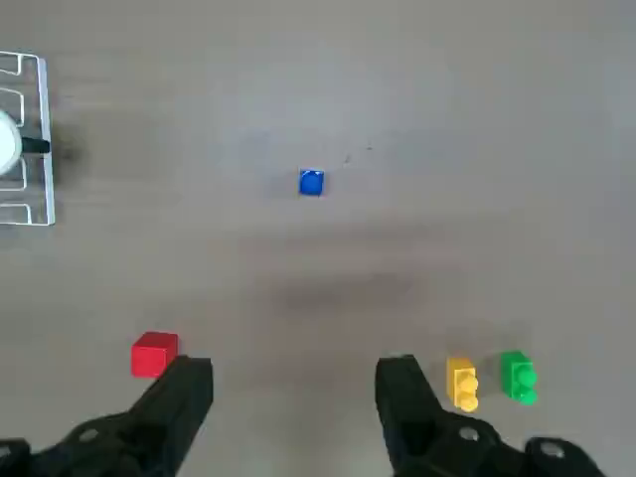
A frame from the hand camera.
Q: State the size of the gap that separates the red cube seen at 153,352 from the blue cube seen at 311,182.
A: about 11.1 inches
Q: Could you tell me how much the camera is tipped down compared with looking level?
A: about 80 degrees
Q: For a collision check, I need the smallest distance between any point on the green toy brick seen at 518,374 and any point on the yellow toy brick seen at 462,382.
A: about 1.9 inches
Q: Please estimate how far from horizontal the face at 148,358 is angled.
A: about 1 degree
